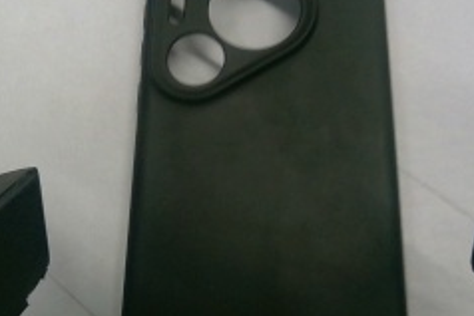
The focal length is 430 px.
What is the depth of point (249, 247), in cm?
12.2
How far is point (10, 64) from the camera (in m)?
0.151
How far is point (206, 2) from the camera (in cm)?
14.3
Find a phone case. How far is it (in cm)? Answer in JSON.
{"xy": [265, 211], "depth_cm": 12.4}
